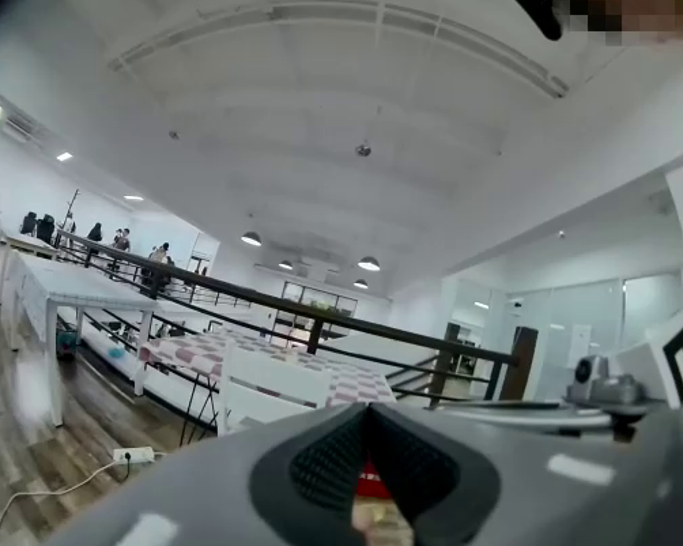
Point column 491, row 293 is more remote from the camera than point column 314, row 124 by 0.87 metres.
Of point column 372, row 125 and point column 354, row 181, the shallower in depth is point column 372, row 125.
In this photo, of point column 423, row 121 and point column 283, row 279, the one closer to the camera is point column 423, row 121.
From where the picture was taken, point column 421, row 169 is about 3.04 metres away.
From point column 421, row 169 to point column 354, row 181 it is 1.27 metres.
